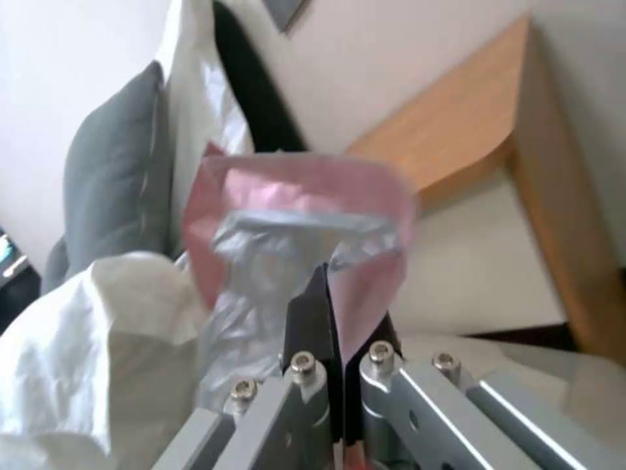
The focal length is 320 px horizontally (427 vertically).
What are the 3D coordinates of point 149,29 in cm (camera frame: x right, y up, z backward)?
(-45.3, 42.7, -86.0)

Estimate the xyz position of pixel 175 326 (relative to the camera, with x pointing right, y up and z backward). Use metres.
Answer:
(-0.179, -0.085, -0.406)

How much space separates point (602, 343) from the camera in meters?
0.369

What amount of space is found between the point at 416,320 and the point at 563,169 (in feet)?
0.777

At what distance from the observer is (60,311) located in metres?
0.324

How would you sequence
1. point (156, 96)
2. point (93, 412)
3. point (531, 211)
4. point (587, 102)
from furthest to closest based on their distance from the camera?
point (156, 96)
point (587, 102)
point (93, 412)
point (531, 211)

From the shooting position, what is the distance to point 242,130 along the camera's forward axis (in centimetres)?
68.5

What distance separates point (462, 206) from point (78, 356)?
40.2 cm

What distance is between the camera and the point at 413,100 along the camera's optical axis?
58.9 centimetres

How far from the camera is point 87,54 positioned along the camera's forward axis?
1.028 m

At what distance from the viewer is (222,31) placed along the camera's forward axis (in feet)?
2.355

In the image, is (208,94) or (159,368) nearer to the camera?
(159,368)

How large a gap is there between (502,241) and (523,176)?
53 mm

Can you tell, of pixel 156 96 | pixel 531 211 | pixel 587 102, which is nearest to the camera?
pixel 531 211

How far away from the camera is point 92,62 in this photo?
1033 millimetres

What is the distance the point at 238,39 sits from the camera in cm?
72.6

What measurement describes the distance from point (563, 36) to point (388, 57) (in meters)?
0.268

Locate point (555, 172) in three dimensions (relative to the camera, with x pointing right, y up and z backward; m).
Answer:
(0.279, 0.056, -0.363)

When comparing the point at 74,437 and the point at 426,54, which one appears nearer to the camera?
the point at 74,437

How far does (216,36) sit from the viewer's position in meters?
0.717

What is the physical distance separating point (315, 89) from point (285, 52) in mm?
91

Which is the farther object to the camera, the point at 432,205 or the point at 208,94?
the point at 208,94

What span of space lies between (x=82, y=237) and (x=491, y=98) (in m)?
0.673
